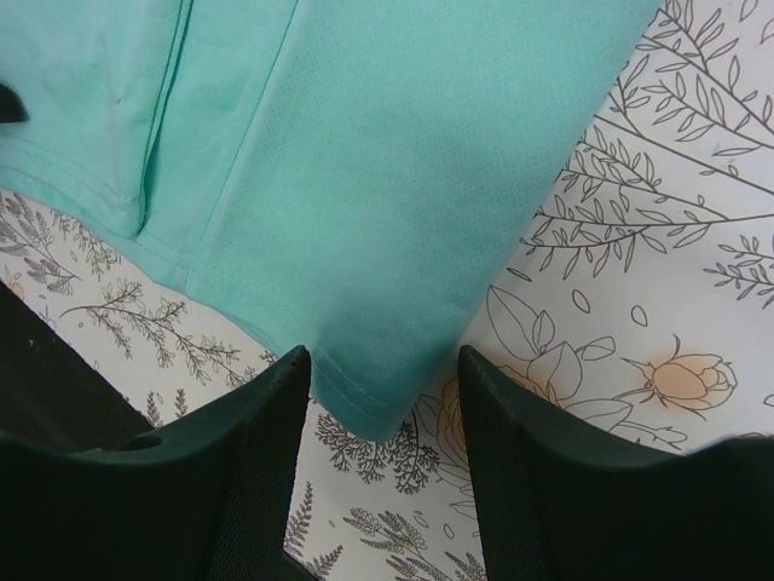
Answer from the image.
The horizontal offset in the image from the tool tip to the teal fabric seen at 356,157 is 0.9 cm left.
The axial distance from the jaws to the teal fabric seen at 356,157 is 4.8 cm.
